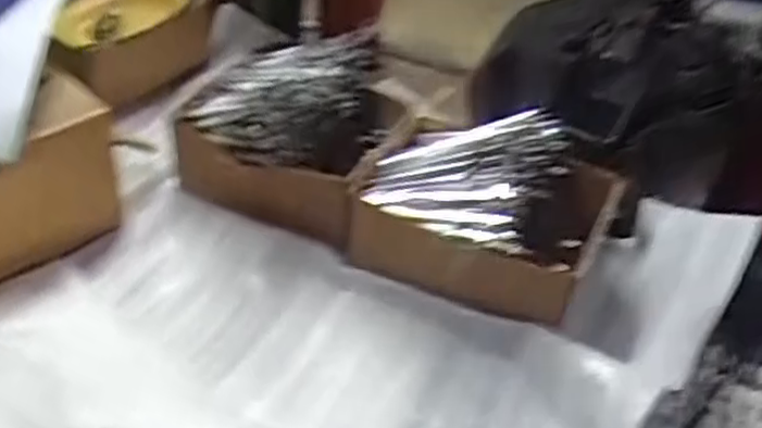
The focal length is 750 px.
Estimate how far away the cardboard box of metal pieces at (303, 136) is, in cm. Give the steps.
Opposite edges: (175, 118), (405, 118)
Actual size ≈ 17.8 cm
Size in pixels = 405 − 175 = 230 px
Depth = focal length × actual size ÷ size in pixels = 750 × 17.8 ÷ 230 = 58.0 cm
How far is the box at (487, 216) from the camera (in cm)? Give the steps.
Opposite edges: (367, 170), (597, 252)
Actual size ≈ 17.3 cm
Size in pixels = √((597 − 367)² + (252 − 170)²) = 244 px
Depth = focal length × actual size ÷ size in pixels = 750 × 17.3 ÷ 244 = 53.2 cm
